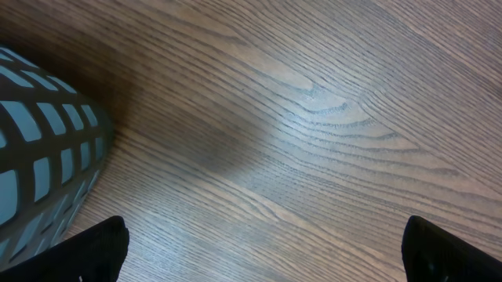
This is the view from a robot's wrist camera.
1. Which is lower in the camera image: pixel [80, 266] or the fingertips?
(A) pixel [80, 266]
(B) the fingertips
(A)
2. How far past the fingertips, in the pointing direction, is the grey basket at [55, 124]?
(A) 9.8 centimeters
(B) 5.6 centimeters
(B)
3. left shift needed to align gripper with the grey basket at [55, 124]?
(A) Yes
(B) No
(A)
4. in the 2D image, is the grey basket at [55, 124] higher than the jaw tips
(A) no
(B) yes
(B)
